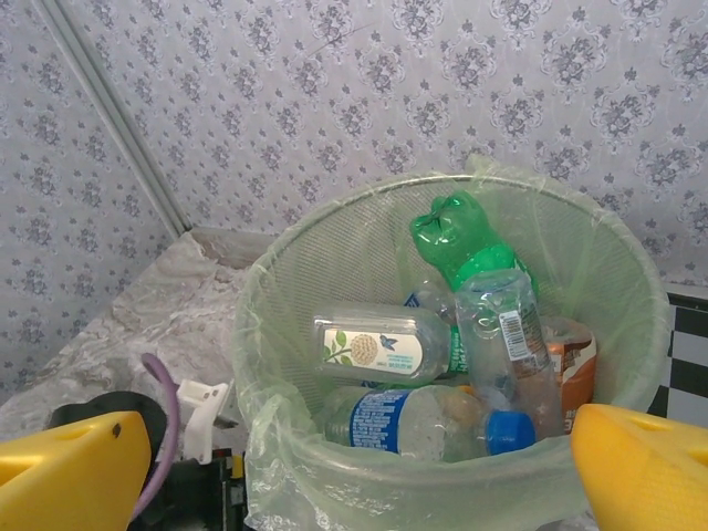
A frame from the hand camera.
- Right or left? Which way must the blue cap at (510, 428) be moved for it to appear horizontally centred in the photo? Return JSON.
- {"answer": "left"}
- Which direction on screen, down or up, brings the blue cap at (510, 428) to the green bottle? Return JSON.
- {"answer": "up"}
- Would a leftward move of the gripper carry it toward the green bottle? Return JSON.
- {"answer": false}
